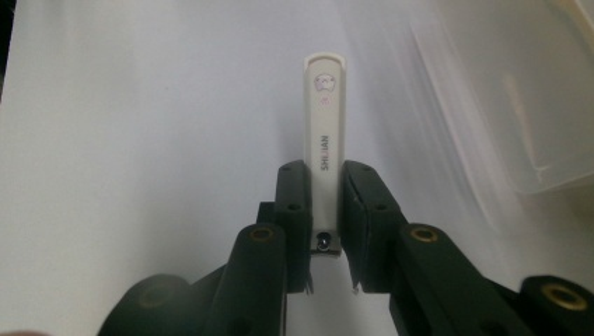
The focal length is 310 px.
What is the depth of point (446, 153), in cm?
15.4
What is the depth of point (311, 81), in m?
0.088
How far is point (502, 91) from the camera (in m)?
0.162
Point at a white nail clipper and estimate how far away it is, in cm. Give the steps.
Pixel: (324, 72)
Edges: (325, 53), (325, 254)
Size in pixels = 254 - 53 = 201 px
Real size: about 5.9 cm
Distance from the camera = focal length * real size / size in pixels = 310 * 5.9 / 201 = 9.1 cm
